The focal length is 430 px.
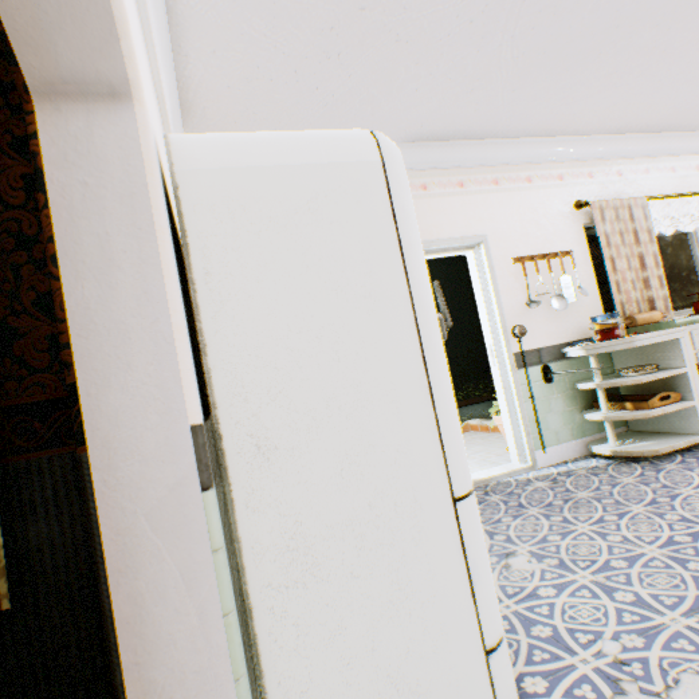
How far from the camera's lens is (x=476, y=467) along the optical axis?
449cm

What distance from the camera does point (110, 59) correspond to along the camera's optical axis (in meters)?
1.08

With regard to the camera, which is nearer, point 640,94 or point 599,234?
point 640,94

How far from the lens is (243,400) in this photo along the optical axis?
1231 millimetres

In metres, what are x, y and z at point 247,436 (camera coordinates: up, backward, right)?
(-0.25, -1.22, -0.30)

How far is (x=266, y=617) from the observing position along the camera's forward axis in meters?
1.17

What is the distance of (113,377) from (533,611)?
197 centimetres

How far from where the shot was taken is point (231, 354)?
124 cm

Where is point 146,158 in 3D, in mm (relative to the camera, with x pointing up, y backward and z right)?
(513, -1153, -550)

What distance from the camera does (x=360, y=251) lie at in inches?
54.9

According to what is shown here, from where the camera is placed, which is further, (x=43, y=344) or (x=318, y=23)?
(x=318, y=23)

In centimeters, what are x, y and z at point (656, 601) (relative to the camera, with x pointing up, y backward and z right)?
(-106, -183, 129)

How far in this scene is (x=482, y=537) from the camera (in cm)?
144

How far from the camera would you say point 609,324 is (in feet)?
12.7

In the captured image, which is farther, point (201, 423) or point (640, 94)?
point (640, 94)

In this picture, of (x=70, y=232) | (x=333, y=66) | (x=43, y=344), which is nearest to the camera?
(x=70, y=232)

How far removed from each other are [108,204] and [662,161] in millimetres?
6078

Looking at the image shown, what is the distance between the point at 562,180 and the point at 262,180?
14.3 ft

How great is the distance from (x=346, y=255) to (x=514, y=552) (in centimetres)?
209

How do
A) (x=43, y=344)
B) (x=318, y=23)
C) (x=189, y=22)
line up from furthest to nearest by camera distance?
(x=318, y=23) > (x=189, y=22) > (x=43, y=344)

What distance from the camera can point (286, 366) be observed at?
1.28m

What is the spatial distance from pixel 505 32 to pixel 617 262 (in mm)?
2721

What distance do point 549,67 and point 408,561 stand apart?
12.2ft
